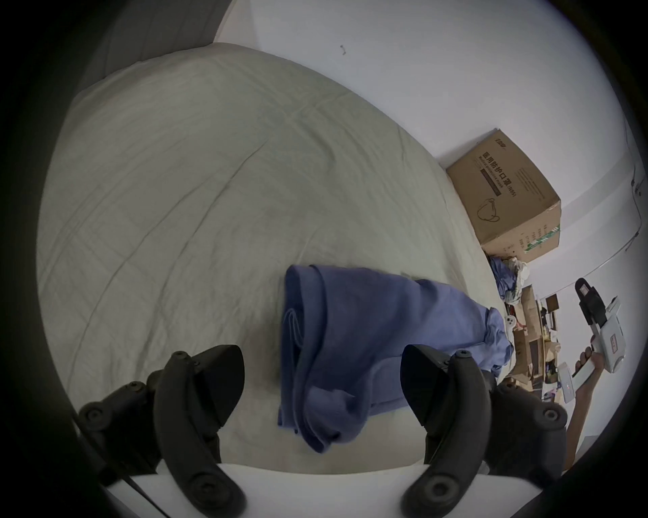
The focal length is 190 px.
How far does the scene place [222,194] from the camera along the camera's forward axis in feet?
0.496

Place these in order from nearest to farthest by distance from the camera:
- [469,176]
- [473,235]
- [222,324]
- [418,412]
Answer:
1. [418,412]
2. [222,324]
3. [473,235]
4. [469,176]

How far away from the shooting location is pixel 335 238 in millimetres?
201

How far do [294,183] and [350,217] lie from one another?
0.257 ft

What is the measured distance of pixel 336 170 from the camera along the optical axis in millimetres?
259

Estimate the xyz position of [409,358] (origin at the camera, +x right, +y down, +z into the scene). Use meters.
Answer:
(0.049, 0.057, 0.093)

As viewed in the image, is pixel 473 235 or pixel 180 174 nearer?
pixel 180 174

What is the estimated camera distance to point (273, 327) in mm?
132

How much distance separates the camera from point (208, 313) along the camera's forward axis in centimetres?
11.1

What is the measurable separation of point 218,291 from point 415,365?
133mm

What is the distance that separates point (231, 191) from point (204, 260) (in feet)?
0.240

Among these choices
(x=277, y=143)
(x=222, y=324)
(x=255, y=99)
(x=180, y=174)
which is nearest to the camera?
(x=222, y=324)

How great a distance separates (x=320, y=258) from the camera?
18.0 centimetres

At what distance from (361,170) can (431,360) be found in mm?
302

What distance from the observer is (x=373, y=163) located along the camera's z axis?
1.119 ft

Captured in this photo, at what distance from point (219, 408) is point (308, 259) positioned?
0.445 feet

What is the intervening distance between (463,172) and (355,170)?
3.483ft

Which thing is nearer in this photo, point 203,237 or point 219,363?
point 219,363

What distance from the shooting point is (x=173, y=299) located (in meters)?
0.101

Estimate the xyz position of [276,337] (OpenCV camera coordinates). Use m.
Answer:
(-0.035, 0.057, 0.129)

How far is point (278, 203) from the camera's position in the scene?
0.180 m

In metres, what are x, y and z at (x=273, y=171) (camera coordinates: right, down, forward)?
(-0.056, -0.098, 0.194)

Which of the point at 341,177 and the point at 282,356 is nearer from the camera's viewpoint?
the point at 282,356
